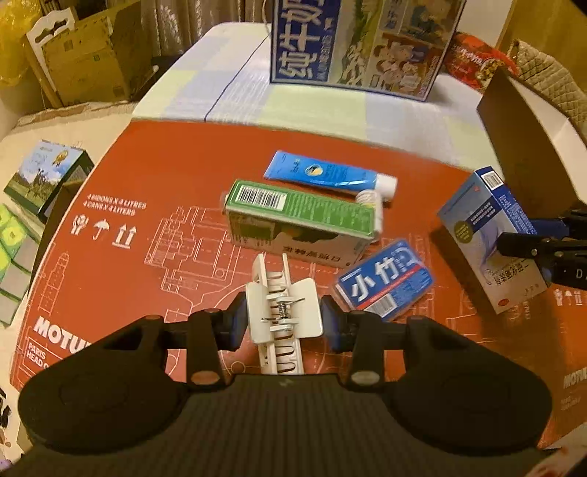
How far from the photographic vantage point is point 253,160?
0.307 metres

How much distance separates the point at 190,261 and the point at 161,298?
4.4 centimetres

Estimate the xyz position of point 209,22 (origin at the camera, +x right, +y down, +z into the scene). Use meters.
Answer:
(-0.436, -1.196, 1.175)

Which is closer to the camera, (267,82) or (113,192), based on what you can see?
(113,192)

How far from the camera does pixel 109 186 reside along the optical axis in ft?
0.908

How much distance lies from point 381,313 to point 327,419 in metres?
0.159

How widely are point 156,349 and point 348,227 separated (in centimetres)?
15.8

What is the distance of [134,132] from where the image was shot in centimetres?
32.9

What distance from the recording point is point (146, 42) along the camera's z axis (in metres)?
0.889

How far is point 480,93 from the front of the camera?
47.4 centimetres

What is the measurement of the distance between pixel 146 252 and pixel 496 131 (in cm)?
55.4

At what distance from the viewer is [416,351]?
0.231 ft

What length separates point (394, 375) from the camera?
7.46 inches

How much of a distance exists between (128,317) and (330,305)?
0.598 ft

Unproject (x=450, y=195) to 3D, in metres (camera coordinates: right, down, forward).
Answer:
(0.207, -0.047, 0.300)

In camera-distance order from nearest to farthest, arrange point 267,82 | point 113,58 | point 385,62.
point 385,62 → point 267,82 → point 113,58

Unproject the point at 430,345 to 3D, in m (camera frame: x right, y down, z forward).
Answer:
(0.045, 0.035, 0.072)

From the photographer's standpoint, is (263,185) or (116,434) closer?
(116,434)

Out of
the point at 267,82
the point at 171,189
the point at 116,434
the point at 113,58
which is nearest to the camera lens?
the point at 116,434

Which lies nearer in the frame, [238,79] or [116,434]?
[116,434]

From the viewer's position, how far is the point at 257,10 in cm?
111.9

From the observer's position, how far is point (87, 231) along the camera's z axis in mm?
243

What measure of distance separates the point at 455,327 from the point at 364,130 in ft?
0.891
